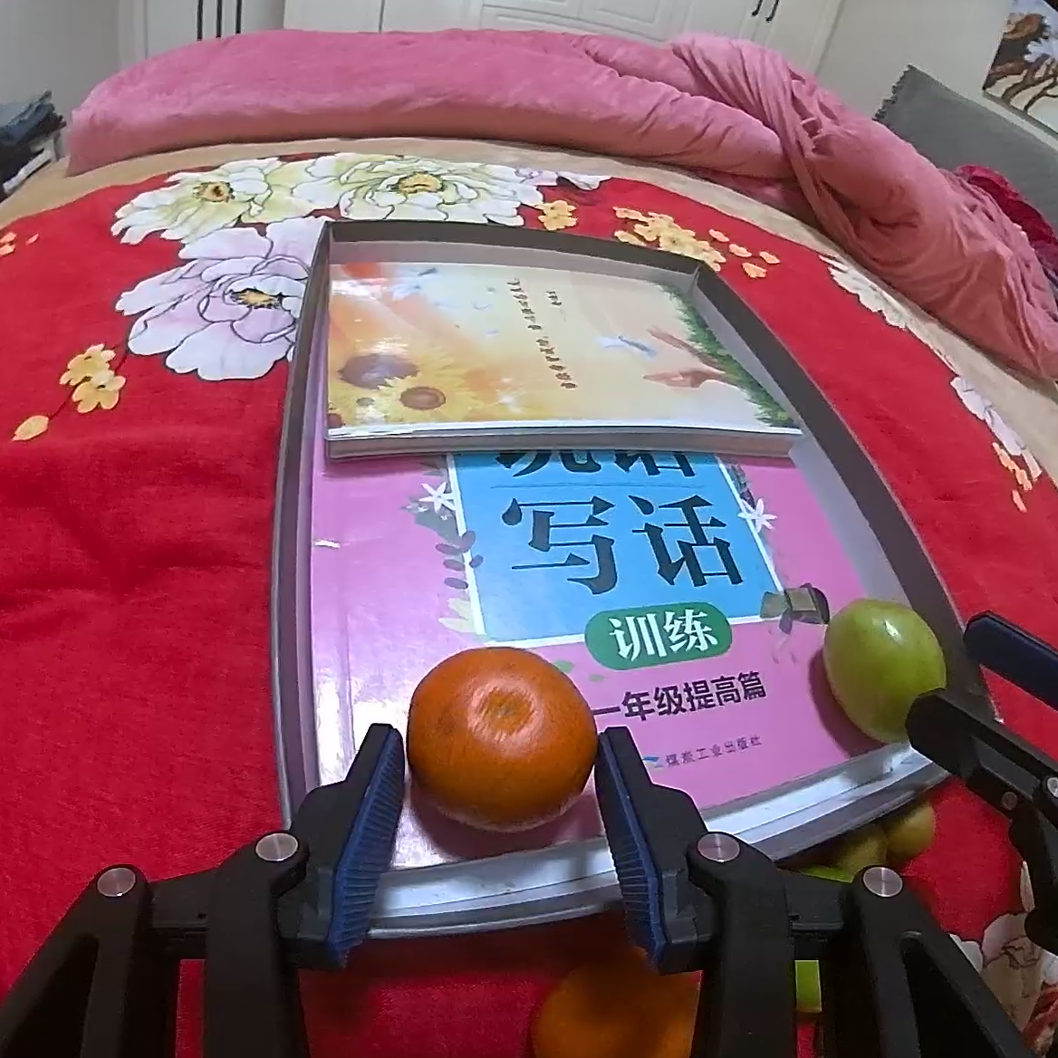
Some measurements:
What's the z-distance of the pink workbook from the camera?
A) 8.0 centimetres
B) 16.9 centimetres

B

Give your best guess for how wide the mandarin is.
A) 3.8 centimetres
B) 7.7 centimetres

A

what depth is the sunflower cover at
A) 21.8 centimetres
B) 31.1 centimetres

A

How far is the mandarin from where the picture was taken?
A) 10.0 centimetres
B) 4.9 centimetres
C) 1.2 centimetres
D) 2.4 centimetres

A

